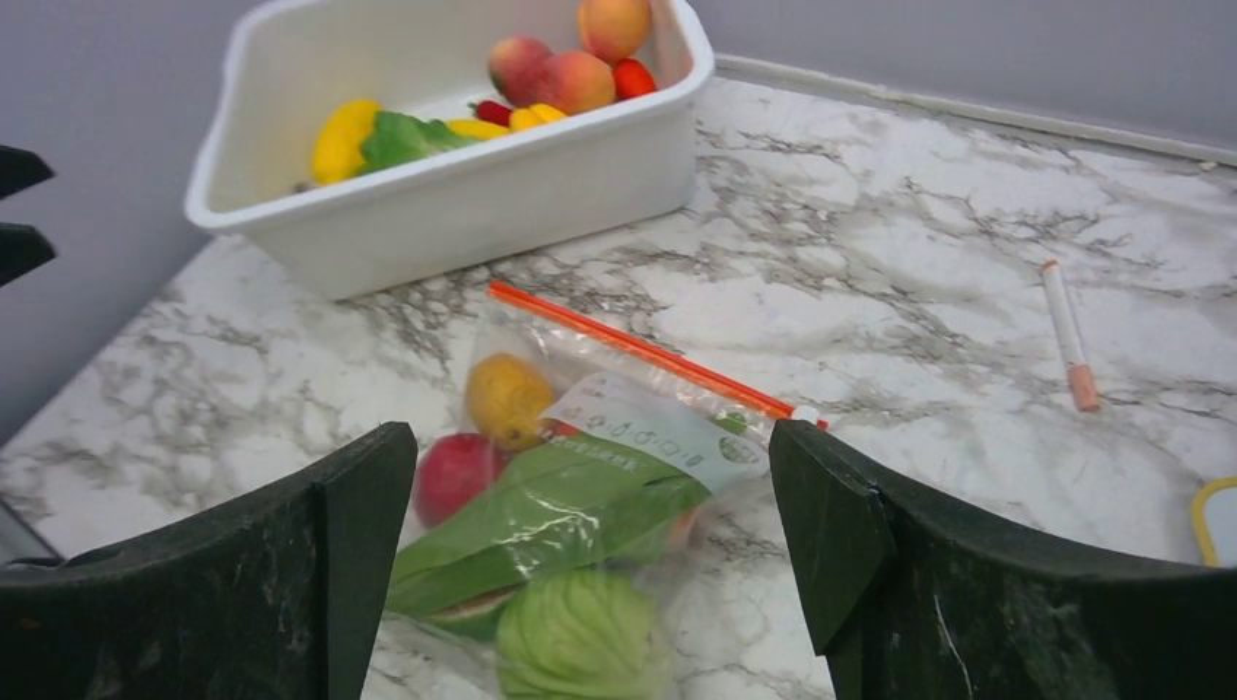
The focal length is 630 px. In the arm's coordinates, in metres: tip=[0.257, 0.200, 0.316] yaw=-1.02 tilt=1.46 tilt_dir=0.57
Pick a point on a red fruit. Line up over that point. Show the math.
Red fruit: at (461, 467)
Spot straight below the gripper: (703, 641)
Offset right in the image ≈ -0.142 m
Offset up in the image ≈ 0.099 m
Image right, in the arm's axes = (cos(yaw), sin(yaw)) = (cos(-1.02), sin(-1.02)) = (0.523, -0.852)
Image up, in the arm's axes = (-sin(yaw), cos(yaw)) = (0.852, 0.523)
Move = offset right × image right + offset up × image up = -0.142 × (0.523, -0.852) + 0.099 × (0.852, 0.523) = (0.010, 0.173) m
Target = tip + move = (0.257, 0.200) + (0.010, 0.173) = (0.267, 0.373) m
Distance to move = √(0.010² + 0.173²) = 0.173 m
Lined up to begin with (within 0.02 m)? 0.173 ≥ 0.02, so no
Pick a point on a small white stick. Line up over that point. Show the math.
Small white stick: at (1080, 375)
Spot straight below the gripper: (703, 641)
Offset right in the image ≈ 0.272 m
Offset up in the image ≈ 0.152 m
Image right, in the arm's axes = (cos(yaw), sin(yaw)) = (cos(-1.02), sin(-1.02)) = (0.523, -0.852)
Image up, in the arm's axes = (-sin(yaw), cos(yaw)) = (0.852, 0.523)
Move = offset right × image right + offset up × image up = 0.272 × (0.523, -0.852) + 0.152 × (0.852, 0.523) = (0.272, -0.152) m
Target = tip + move = (0.257, 0.200) + (0.272, -0.152) = (0.529, 0.048) m
Distance to move = √(0.272² + (-0.152)²) = 0.312 m
Lined up to begin with (within 0.02 m)? 0.312 ≥ 0.02, so no
